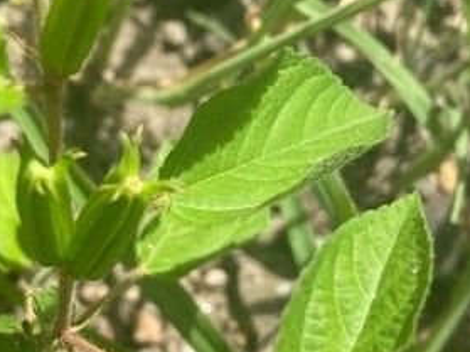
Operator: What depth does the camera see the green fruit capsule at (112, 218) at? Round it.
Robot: approx. 9 inches
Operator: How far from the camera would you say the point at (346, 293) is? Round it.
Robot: approx. 10 inches
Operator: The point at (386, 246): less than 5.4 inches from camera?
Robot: no
